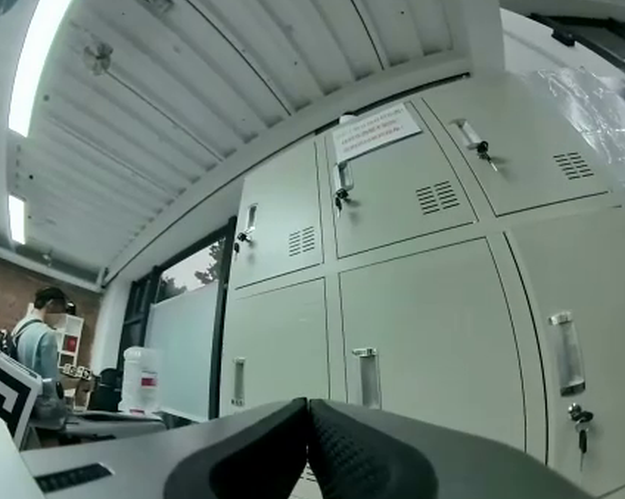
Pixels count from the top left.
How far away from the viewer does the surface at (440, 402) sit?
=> about 25cm
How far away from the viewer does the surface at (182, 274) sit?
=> about 265cm
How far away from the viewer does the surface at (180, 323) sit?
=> about 220cm
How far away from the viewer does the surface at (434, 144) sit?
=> about 46cm
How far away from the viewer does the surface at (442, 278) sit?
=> about 33cm
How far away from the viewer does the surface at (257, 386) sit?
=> about 40cm
